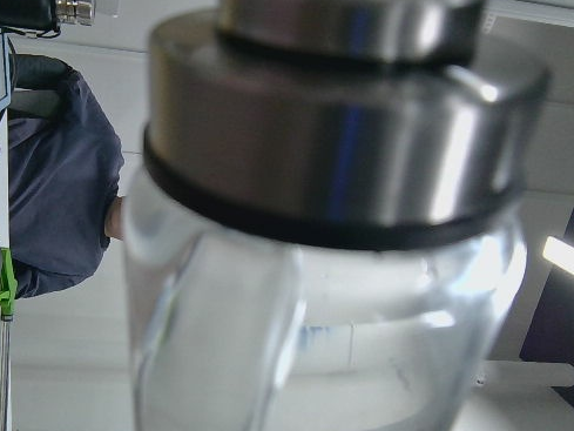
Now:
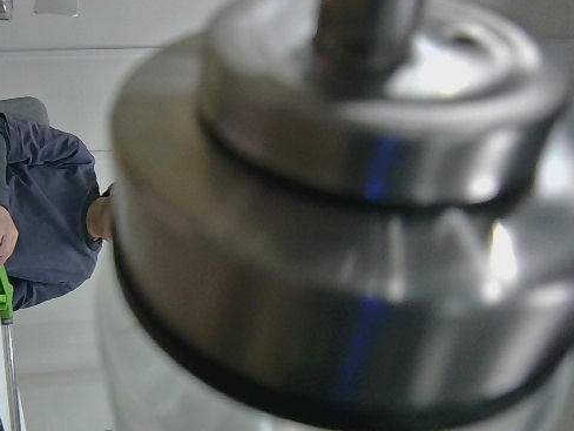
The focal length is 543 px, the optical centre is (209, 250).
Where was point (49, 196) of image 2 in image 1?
[70, 193]
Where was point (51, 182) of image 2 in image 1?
[73, 179]
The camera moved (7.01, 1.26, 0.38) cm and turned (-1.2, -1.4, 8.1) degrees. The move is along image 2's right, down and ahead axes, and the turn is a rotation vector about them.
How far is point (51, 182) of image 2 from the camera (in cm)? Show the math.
Same point in image 1: (73, 179)
Lens distortion: small
With the camera's turn undone = (73, 179) rotated by (1.2, 1.4, -8.1) degrees = (77, 187)
Disparity in x = 77 - 51 = 26 px
Pixels from centre = 77 - 209 = -132 px
Depth = (focal length · move right - pixels from centre · move ahead) / disparity = (543 · 7.01 - (-132) · 0.38) / 26 = (3806.43 - (-50.16)) / 26 = 3856.59 / 26 = 148.3 cm
